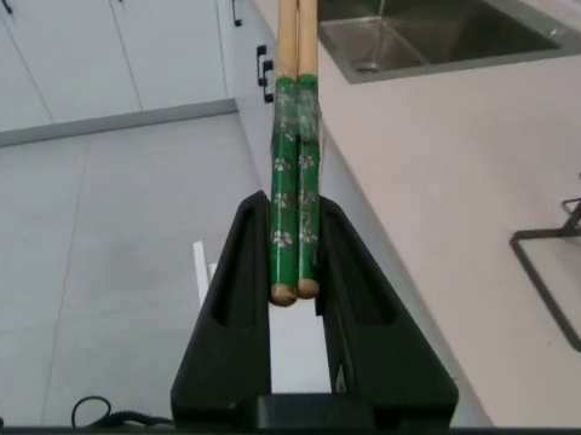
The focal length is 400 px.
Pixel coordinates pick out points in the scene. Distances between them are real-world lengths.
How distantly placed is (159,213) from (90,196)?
0.325 m

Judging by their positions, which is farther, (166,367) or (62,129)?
(62,129)

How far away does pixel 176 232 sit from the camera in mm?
1387

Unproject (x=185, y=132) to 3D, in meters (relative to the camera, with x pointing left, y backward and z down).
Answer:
(0.487, -1.773, -0.392)

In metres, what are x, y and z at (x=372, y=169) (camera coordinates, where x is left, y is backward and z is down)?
(-0.093, -0.464, -0.055)

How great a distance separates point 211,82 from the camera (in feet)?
5.672

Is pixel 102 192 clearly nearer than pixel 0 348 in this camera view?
No

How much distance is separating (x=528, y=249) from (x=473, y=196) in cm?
8.2

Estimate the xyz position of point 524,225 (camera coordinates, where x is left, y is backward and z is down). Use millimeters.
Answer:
(-235, -411, 8)

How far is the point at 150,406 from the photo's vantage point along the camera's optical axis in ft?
3.360

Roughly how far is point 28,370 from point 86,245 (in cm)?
44.3

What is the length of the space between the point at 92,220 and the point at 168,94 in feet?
2.171

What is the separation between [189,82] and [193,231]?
72.9 cm

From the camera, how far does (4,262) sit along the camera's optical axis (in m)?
1.327

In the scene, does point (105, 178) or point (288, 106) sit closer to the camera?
point (288, 106)

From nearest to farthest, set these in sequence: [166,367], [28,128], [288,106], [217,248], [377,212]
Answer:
[288,106] → [377,212] → [166,367] → [217,248] → [28,128]

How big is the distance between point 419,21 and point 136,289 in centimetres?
114.7

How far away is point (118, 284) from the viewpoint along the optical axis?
125.8 cm

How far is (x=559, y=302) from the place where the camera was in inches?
13.54

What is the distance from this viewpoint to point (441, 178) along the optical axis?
0.457 meters

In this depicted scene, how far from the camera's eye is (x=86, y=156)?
1684 millimetres

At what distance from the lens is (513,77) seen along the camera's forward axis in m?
0.630

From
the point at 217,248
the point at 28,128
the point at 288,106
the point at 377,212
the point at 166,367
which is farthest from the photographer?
the point at 28,128
